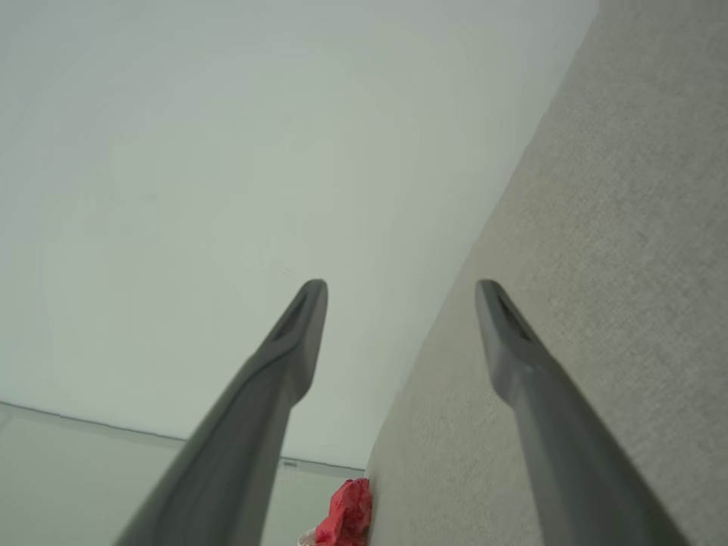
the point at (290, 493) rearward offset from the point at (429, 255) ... 16.0 inches.
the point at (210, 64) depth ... 21.6 inches.
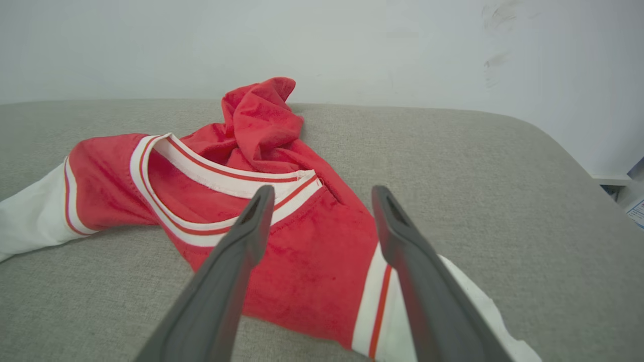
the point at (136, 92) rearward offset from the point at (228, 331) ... 22.2 inches.
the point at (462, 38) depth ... 18.7 inches.
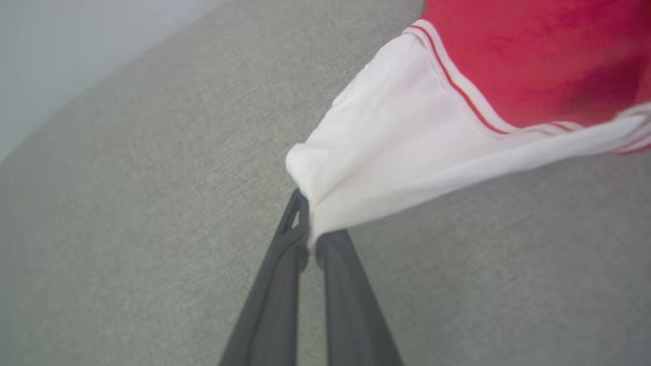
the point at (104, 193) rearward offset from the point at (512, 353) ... 2.9 inches.
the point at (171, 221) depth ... 7.3 inches.
